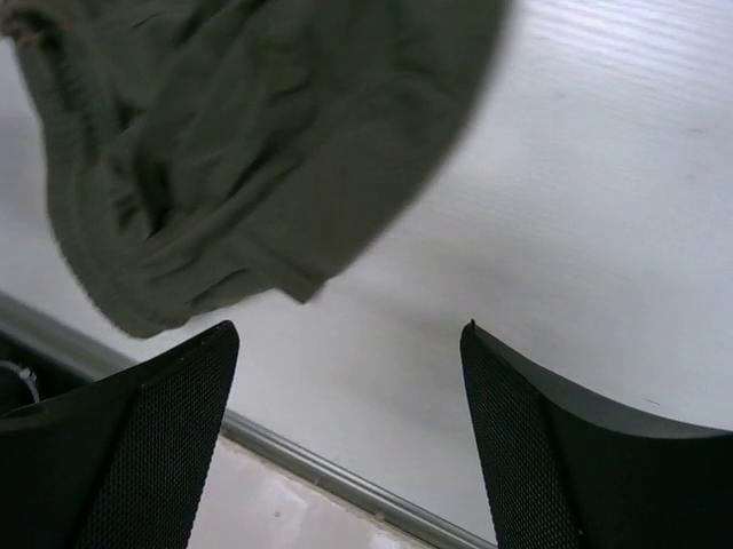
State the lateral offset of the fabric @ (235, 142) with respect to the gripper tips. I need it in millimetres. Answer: left: 72 mm
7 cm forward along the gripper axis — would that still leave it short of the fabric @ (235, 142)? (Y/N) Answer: Y
